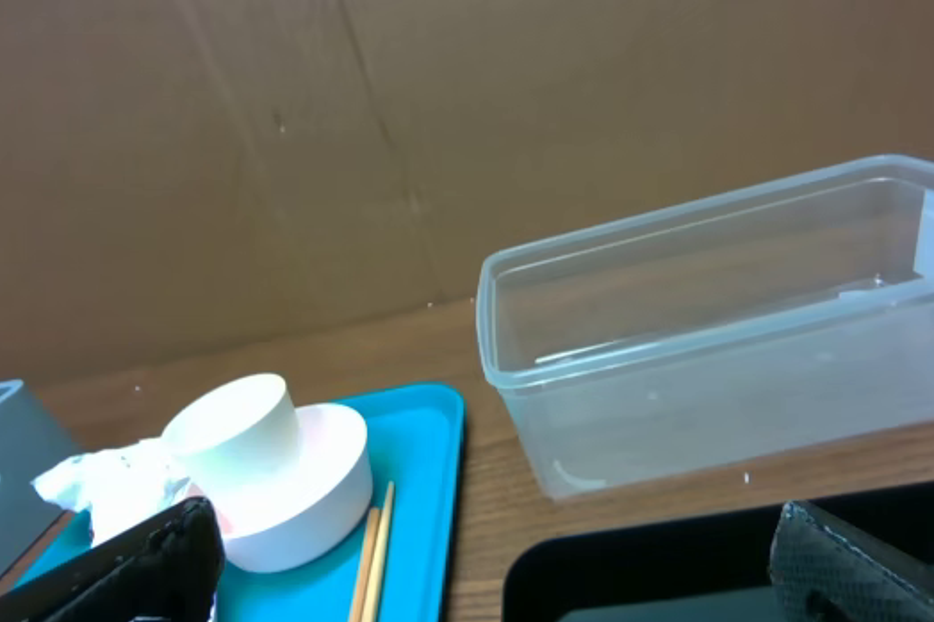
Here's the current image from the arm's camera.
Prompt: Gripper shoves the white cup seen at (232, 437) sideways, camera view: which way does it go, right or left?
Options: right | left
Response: left

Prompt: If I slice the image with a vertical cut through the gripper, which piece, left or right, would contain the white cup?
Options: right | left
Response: left

